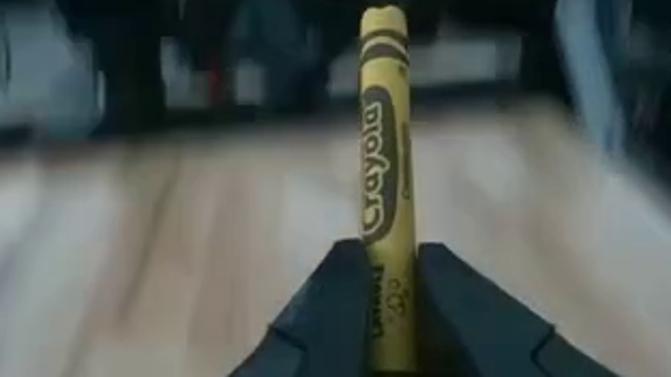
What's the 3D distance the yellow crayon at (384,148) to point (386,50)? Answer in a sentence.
From the yellow crayon at (384,148) to point (386,50) it is 19 mm.
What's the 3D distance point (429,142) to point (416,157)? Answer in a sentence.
From point (429,142) to point (416,157) it is 32 mm.
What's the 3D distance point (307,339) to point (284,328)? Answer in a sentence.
From point (307,339) to point (284,328) it is 4 mm.
